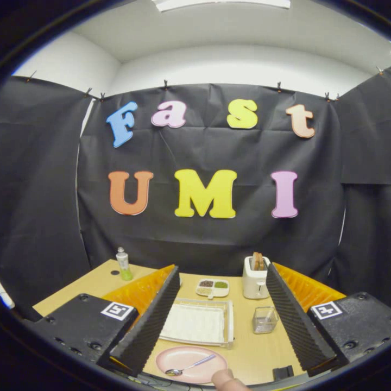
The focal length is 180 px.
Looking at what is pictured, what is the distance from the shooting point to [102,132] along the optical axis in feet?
3.59

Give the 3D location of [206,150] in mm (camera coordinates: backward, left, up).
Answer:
(-990, -55, 303)

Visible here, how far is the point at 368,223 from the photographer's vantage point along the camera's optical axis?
0.56 m

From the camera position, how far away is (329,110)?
2.714 ft

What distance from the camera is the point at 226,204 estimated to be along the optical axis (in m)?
0.98

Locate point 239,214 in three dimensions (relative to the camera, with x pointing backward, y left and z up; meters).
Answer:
(-0.965, -0.246, -0.125)

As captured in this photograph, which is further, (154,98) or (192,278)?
(154,98)

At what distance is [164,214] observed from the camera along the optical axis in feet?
3.37

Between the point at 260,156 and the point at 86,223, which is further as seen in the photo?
the point at 86,223

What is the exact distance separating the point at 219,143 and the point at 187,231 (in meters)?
0.62

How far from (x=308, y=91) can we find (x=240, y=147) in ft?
2.64

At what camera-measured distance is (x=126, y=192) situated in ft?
3.48

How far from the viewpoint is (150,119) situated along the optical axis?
3.422ft

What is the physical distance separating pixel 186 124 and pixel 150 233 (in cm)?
79.5

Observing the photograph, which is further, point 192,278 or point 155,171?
point 155,171

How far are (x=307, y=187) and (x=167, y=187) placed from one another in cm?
84.6

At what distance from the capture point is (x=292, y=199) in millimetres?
910

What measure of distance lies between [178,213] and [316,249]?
912 mm

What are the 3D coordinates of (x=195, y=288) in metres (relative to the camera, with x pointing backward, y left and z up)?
(-0.748, 0.017, -0.518)

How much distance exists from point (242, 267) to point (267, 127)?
39.60 inches

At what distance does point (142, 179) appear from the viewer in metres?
1.05
